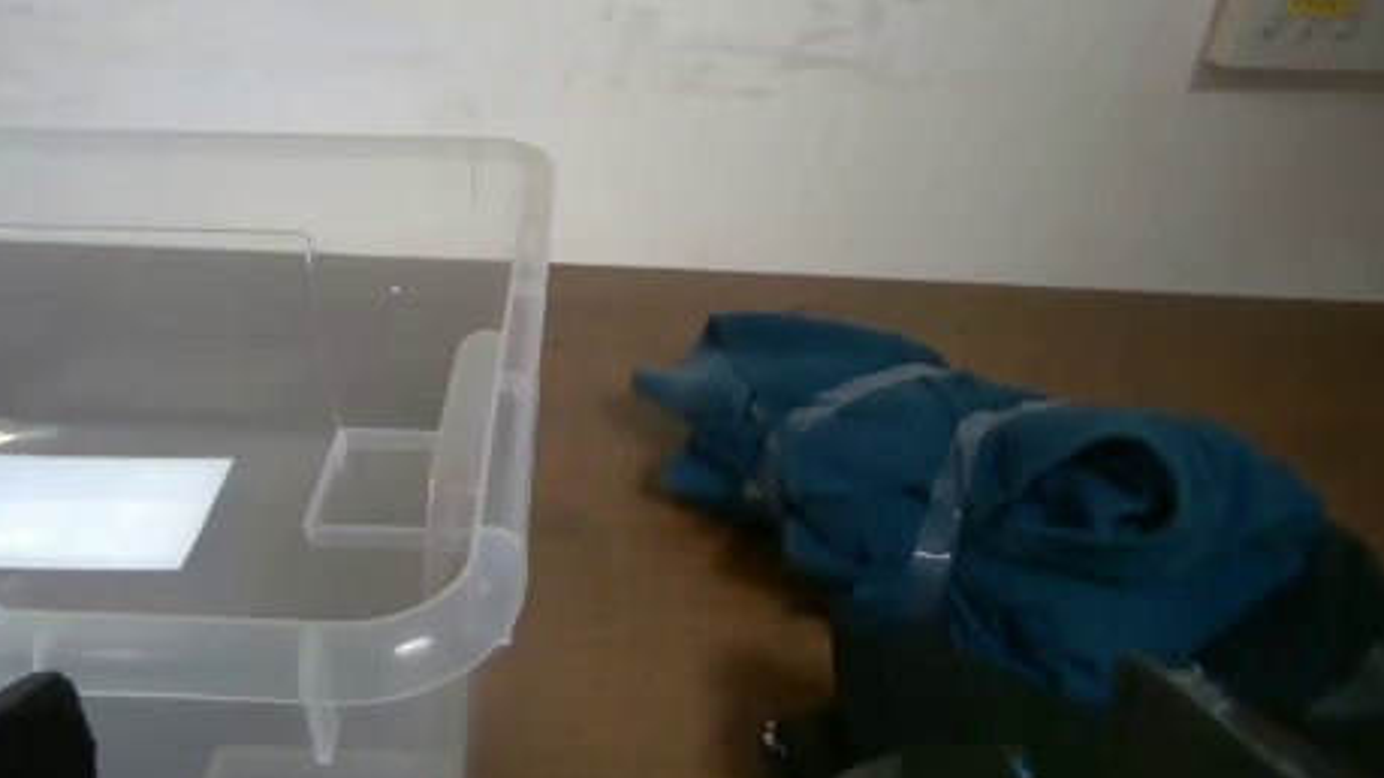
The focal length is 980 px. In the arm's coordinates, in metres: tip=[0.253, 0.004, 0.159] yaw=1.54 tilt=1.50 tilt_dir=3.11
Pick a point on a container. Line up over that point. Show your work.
Container: at (70, 396)
Going straight down, the gripper lands: below the image
Gap right in the image ≈ -0.216 m
Gap up in the image ≈ 0.309 m
Image right, in the arm's axes = (cos(yaw), sin(yaw)) = (cos(1.54), sin(1.54)) = (0.031, 1.000)
Image up, in the arm's axes = (-sin(yaw), cos(yaw)) = (-1.000, 0.031)
Move = gap right × image right + gap up × image up = -0.216 × (0.031, 1.000) + 0.309 × (-1.000, 0.031) = (-0.316, -0.206) m
Goal = tip + move = (0.253, 0.004) + (-0.316, -0.206) = (-0.063, -0.202) m
Length of the move = √((-0.316)² + (-0.206)²) = 0.377 m
Lined up to begin with (within 0.02 m)? 0.377 ≥ 0.02, so no
